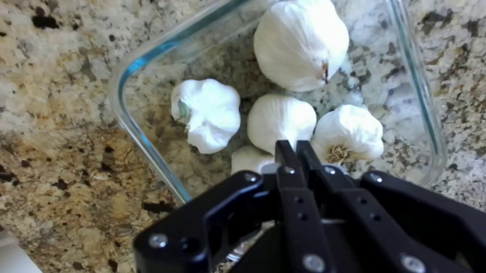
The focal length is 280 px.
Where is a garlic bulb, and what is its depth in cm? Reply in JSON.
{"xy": [282, 118], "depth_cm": 18.4}
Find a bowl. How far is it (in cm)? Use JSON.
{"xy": [203, 50], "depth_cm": 20.5}
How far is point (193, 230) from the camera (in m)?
0.089
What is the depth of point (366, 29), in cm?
20.2
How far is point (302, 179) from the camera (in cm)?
12.1
